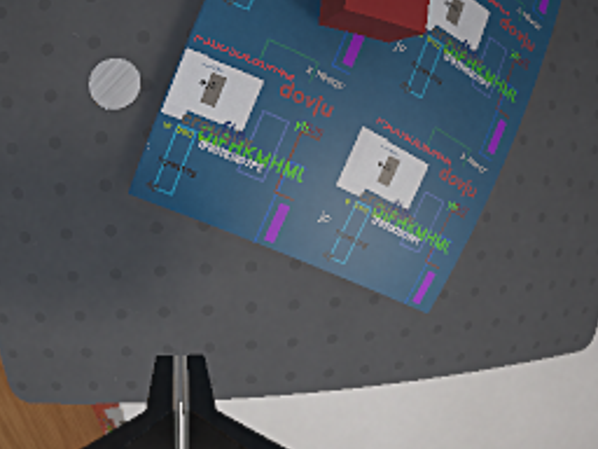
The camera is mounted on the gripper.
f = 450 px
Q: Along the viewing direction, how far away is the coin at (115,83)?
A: Approx. 16.8 cm
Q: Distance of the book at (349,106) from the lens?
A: Approx. 17.8 cm
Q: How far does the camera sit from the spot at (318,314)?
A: Approx. 21.8 cm
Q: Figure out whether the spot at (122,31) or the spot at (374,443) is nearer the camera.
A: The spot at (122,31)
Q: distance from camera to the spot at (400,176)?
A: Approx. 19.0 cm
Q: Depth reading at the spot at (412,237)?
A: Approx. 19.9 cm
